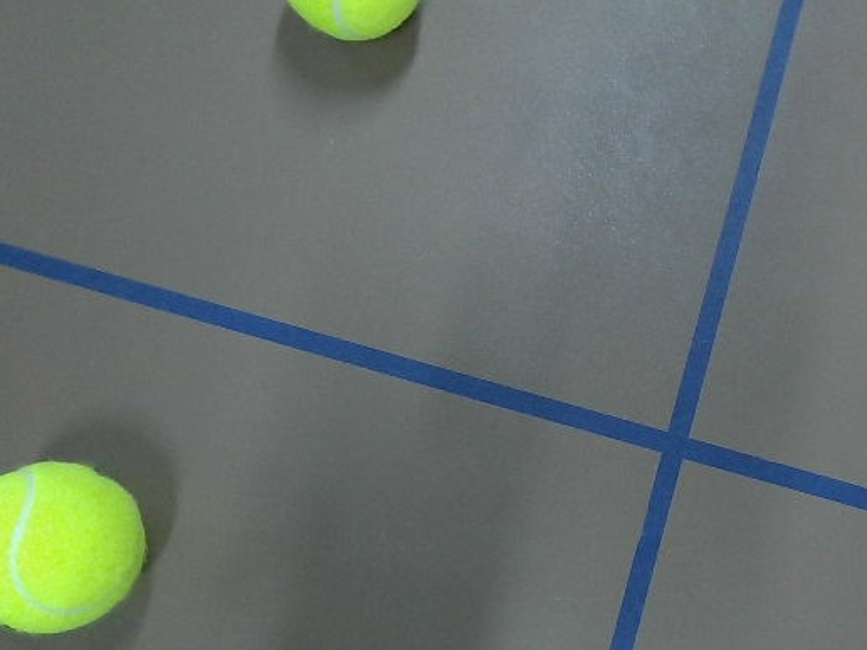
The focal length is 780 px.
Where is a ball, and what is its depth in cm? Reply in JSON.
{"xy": [73, 534], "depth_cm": 29.5}
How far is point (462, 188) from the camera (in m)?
0.38
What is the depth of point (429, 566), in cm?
35.2
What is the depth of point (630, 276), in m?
0.37
